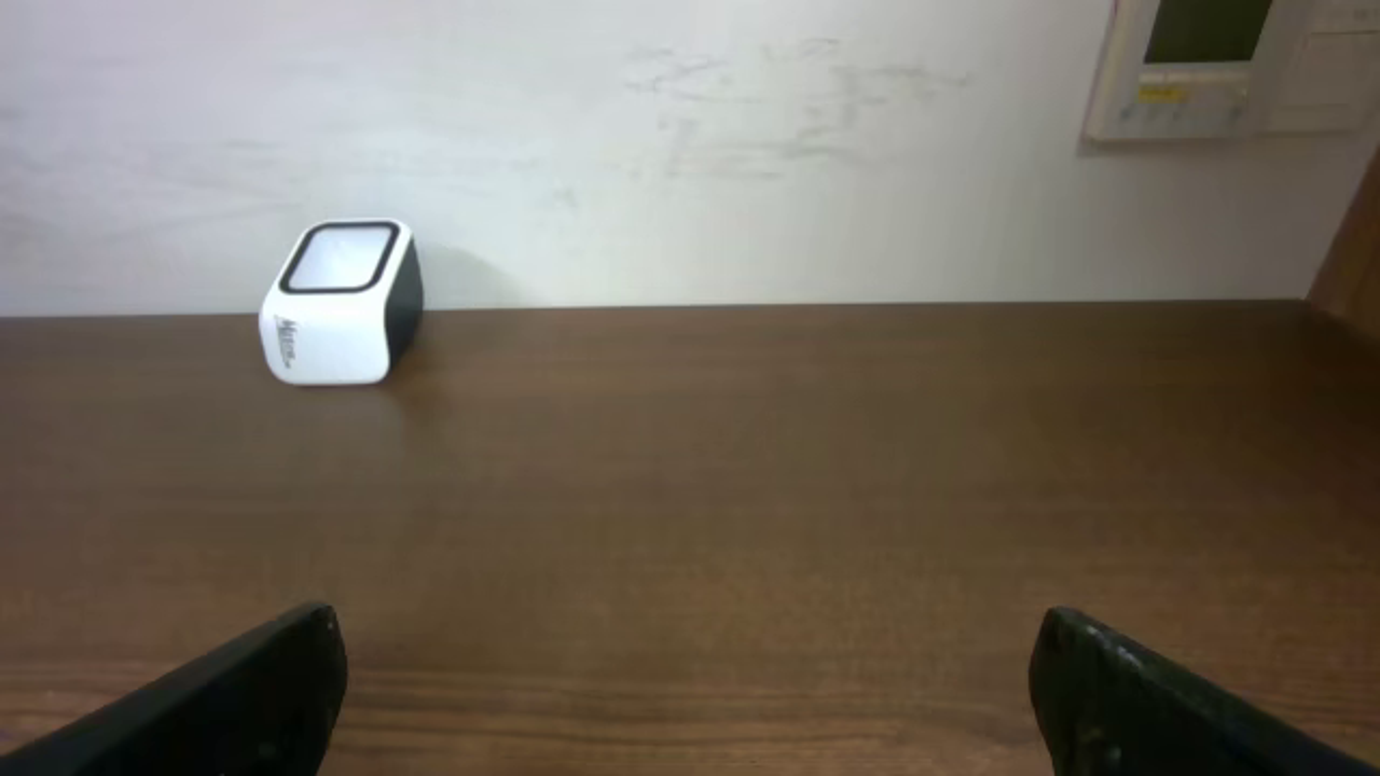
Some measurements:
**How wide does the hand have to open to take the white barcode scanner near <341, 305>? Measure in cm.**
11.5 centimeters

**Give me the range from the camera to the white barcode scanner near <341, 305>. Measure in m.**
0.491 meters

